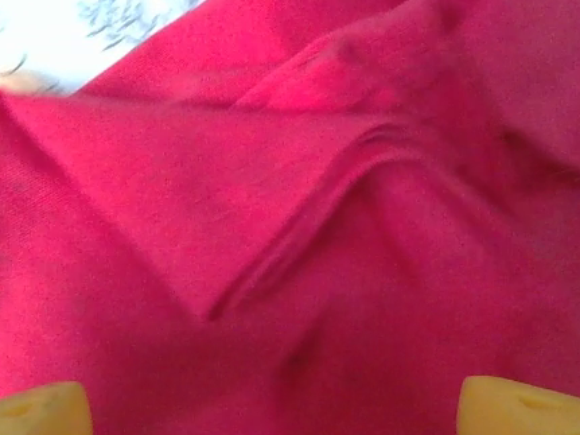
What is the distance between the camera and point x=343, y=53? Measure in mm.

about 125mm

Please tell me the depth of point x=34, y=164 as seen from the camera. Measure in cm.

about 12.3cm

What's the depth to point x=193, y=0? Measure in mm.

about 151mm

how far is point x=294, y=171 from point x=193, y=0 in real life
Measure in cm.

about 7.3cm

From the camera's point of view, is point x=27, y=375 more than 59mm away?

yes

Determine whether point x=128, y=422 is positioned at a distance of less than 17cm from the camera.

yes

